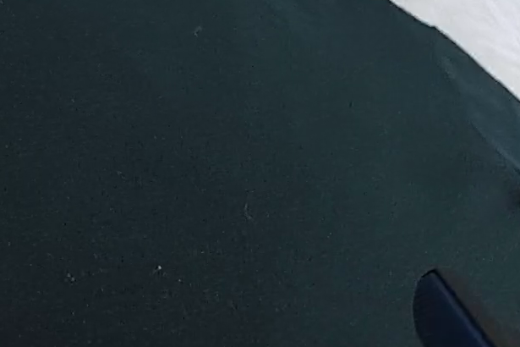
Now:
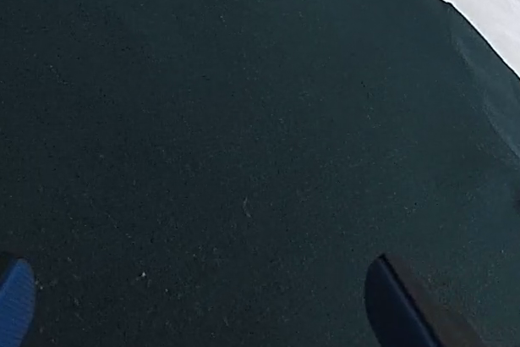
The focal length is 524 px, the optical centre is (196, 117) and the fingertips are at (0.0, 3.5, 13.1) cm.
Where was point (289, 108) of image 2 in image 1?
[281, 126]
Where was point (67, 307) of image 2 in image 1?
[94, 295]
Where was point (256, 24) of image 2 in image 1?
[248, 56]
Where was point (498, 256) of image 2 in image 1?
[492, 251]
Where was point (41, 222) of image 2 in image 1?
[70, 225]
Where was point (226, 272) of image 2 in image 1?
[230, 265]
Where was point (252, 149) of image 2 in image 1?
[249, 162]
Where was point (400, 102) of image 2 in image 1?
[385, 117]
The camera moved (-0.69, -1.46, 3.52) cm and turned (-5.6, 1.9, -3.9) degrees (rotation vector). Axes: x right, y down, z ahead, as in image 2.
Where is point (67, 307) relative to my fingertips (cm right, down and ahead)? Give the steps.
In image 1: (94, 295)
Lens distortion: noticeable, but triangulation still works here
With the camera's turn undone = (94, 295) rotated by (5.6, -1.9, 3.9) degrees = (69, 233)
Disparity in y = 233 - 307 = -74 px
Pixels from centre = 233 - 117 = 116 px
Depth = (focal length * move down - pixels from centre * move ahead) / disparity = (524 * (-1.46) - 116 * 3.52) / (-74) = (-765.04 - 408.32) / (-74) = -1173.36 / (-74) = 15.9 cm
Right of the camera ≈ -4.2 cm
Down from the camera ≈ 6.2 cm
Offset = (right, down, depth) - fingertips = (-4.2, 6.2, 15.9) - (0.0, 3.5, 13.1) = (-4.2, 2.7, 2.8) cm
Between the fingers? no
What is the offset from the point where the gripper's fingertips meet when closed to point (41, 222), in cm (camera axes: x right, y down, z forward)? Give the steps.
In image 1: (70, 225)
Lens distortion: small
With the camera's turn undone = (70, 225) rotated by (5.6, -1.9, 3.9) degrees = (48, 164)
Disparity in y = 164 - 222 = -58 px
Pixels from centre = 164 - 117 = 47 px
Depth = (focal length * move down - pixels from centre * move ahead) / disparity = (524 * (-1.46) - 47 * 3.52) / (-58) = (-765.04 - 165.44) / (-58) = -930.48 / (-58) = 16.0 cm
Right of the camera ≈ -5.0 cm
Down from the camera ≈ 3.3 cm
Offset = (right, down, depth) - fingertips = (-5.0, 3.3, 16.0) - (0.0, 3.5, 13.1) = (-5.0, -0.2, 2.9) cm
Between the fingers? no
